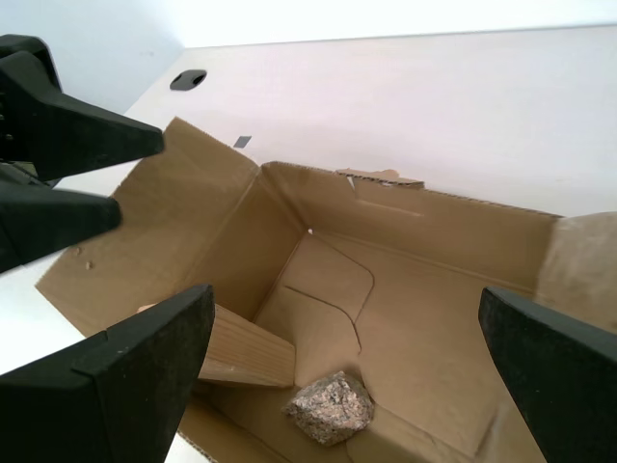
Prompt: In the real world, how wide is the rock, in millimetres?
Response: The width of the rock is 58 millimetres.

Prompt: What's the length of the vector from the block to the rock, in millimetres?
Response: The rock lies at a distance from the block of about 72 millimetres.

